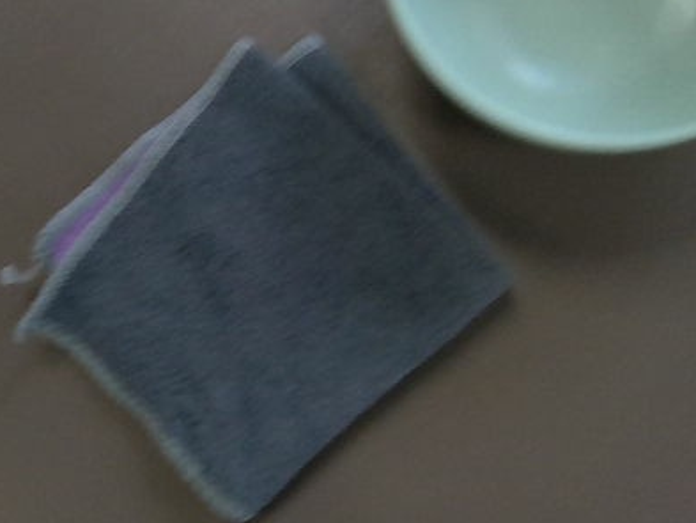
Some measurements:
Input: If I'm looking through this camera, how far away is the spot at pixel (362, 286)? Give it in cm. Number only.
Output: 28
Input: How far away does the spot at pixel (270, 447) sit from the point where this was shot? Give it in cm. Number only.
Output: 28
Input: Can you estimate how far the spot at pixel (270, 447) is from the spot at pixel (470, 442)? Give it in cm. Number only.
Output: 7
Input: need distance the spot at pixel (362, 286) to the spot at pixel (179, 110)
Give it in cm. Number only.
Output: 9
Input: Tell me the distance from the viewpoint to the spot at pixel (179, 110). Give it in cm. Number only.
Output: 29
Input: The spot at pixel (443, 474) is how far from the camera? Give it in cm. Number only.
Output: 28
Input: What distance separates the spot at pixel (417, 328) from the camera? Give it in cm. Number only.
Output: 28
